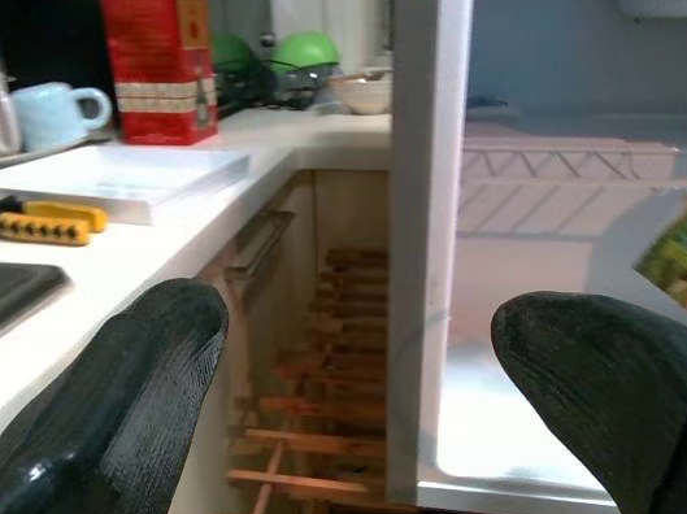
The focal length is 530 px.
The range from the camera to the spot at pixel (330, 323) is 62.1 cm.
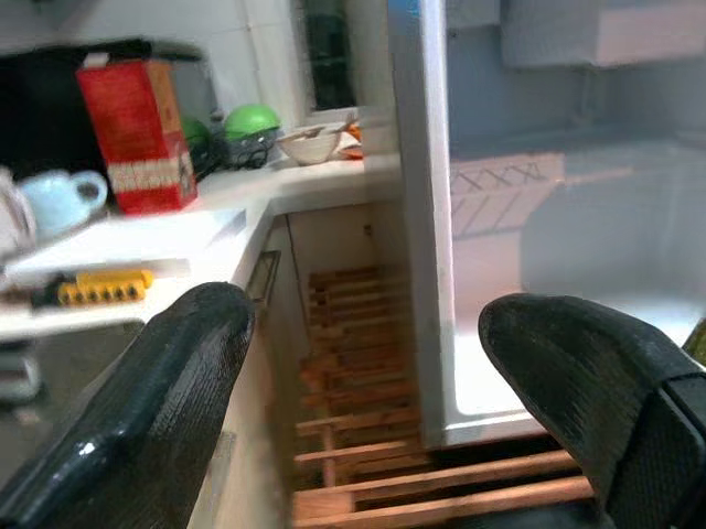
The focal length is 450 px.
The range from the camera to the spot at pixel (178, 477) is 6.6 cm.
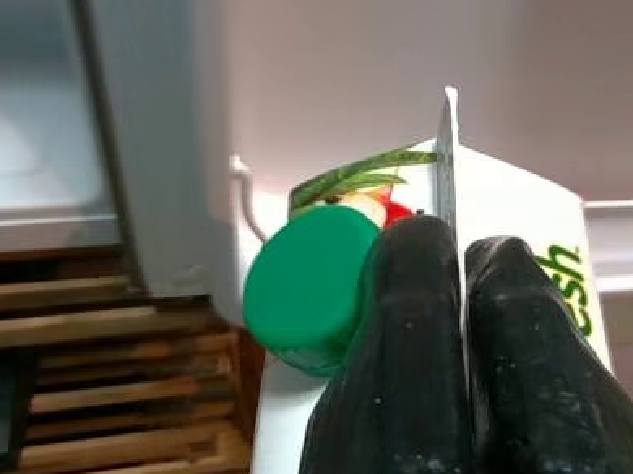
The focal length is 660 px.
The range from the camera to the spot at pixel (403, 21) is 26.4 cm.
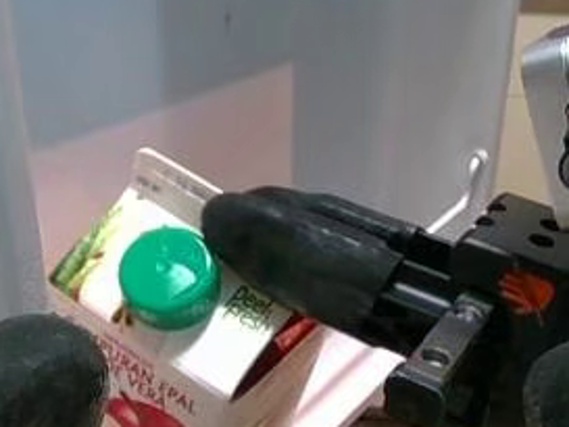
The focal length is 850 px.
The range from the camera to the spot at pixel (451, 136) is 44.2 cm.
